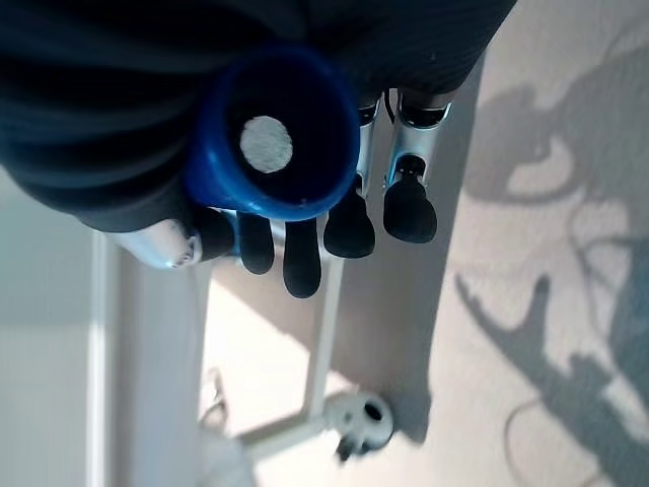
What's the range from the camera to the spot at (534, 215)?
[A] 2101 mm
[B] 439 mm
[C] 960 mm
[B] 439 mm
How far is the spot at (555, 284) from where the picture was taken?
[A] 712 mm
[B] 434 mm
[B] 434 mm
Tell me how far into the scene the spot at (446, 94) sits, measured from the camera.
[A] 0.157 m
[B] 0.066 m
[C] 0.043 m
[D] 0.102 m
[D] 0.102 m
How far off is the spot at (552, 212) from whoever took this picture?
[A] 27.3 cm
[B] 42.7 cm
[B] 42.7 cm
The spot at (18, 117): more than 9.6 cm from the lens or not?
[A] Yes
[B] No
[B] No
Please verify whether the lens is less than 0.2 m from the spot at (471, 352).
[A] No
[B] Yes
[A] No
